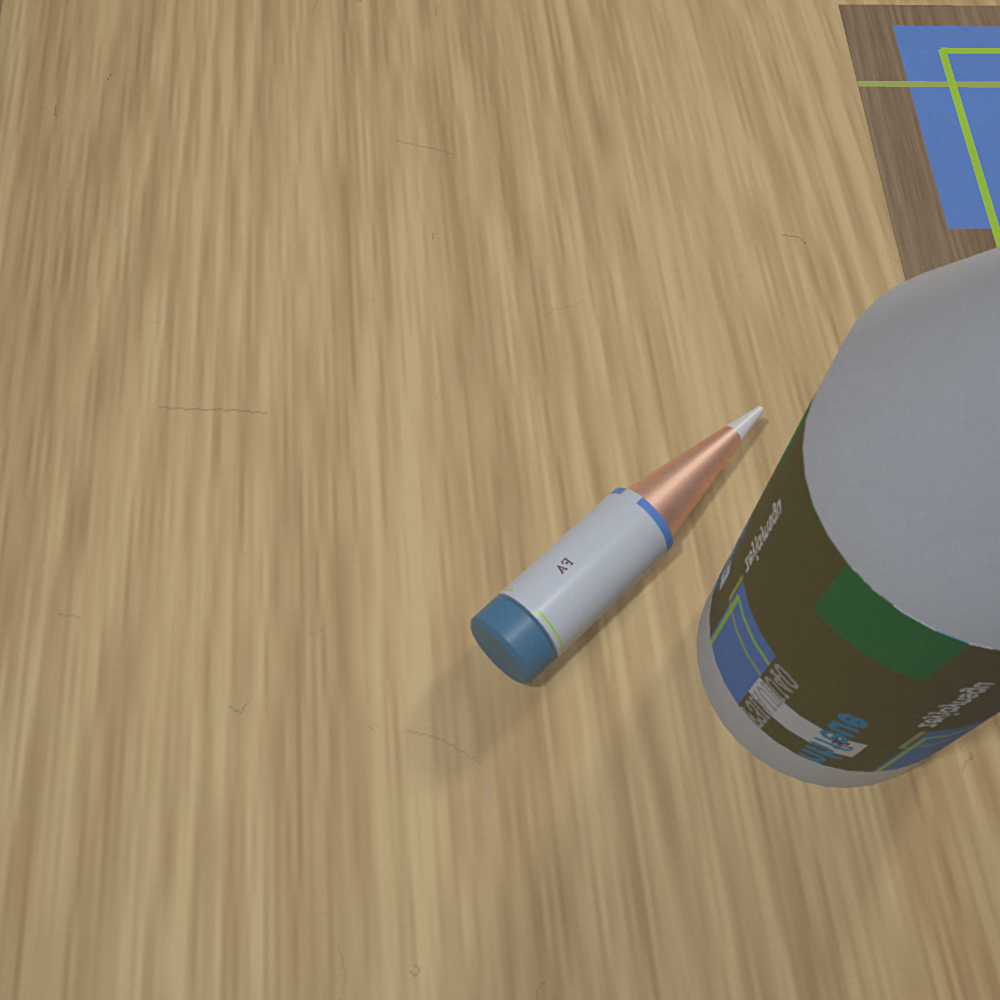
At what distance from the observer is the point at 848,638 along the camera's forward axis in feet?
0.557

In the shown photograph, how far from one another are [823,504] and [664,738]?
9.1 centimetres

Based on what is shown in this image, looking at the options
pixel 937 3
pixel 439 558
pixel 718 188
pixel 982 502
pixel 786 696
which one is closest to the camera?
pixel 982 502

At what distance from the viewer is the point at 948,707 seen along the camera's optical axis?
0.576ft

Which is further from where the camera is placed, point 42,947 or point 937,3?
point 937,3

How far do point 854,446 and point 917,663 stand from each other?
0.039 m

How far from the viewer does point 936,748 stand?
20.5cm

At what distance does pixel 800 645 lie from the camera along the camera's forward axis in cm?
18.4

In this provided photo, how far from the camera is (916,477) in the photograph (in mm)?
140

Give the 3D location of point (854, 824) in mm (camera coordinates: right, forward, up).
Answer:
(74, 225, -68)

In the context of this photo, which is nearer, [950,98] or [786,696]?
[786,696]

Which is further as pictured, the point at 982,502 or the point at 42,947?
the point at 42,947

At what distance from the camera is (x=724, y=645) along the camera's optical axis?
0.217 m

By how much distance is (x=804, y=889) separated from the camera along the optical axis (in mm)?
219

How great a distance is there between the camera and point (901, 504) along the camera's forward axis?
0.142m

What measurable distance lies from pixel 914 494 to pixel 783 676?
0.065 meters

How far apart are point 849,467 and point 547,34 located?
0.769 feet

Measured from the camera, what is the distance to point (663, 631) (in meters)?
0.244

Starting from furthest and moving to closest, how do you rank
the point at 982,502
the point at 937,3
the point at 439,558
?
the point at 937,3 > the point at 439,558 > the point at 982,502

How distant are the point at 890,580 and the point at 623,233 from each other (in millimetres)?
170

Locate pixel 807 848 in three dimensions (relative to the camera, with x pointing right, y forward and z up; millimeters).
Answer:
(64, 223, -72)

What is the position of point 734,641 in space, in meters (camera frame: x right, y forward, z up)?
(0.046, 0.211, -0.028)

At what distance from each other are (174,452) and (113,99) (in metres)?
0.124
